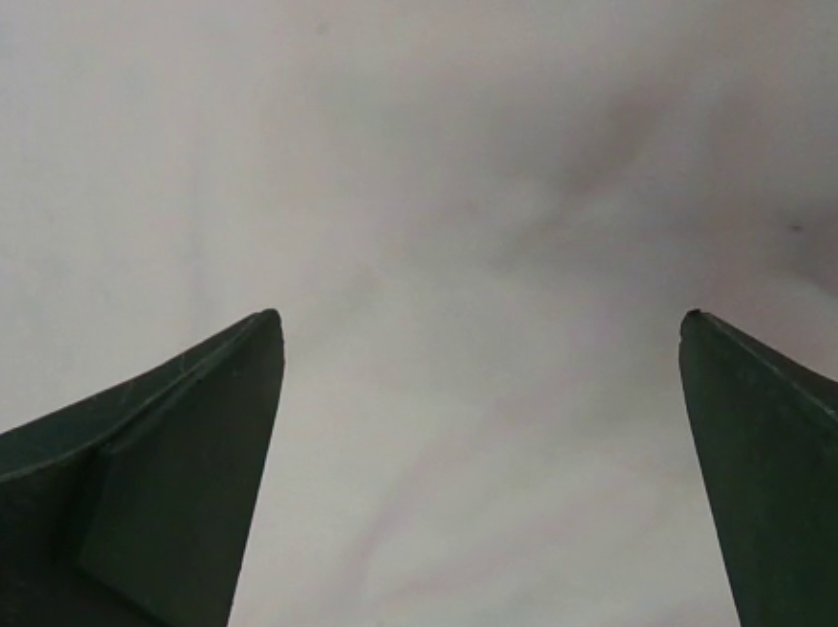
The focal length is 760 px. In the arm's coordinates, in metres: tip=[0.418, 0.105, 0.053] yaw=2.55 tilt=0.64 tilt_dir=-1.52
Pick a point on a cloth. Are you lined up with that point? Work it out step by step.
Cloth: pixel (486, 69)
Where the gripper would land if lowered straight down: (550, 255)
Error right in the image ≈ -0.016 m
Error up in the image ≈ 0.045 m
Image right, in the arm's axes = (cos(yaw), sin(yaw)) = (cos(2.55), sin(2.55)) = (-0.830, 0.558)
Image up, in the arm's axes = (-sin(yaw), cos(yaw)) = (-0.558, -0.830)
Move = error right * image right + error up * image up = -0.016 * (-0.830, 0.558) + 0.045 * (-0.558, -0.830) = (-0.012, -0.046) m
Goal = tip + move = (0.418, 0.105) + (-0.012, -0.046) = (0.406, 0.059) m
Length of the move = sqrt((-0.012)^2 + (-0.046)^2) = 0.048 m
Lined up (within 0.02 m)? 0.048 >= 0.02, so no
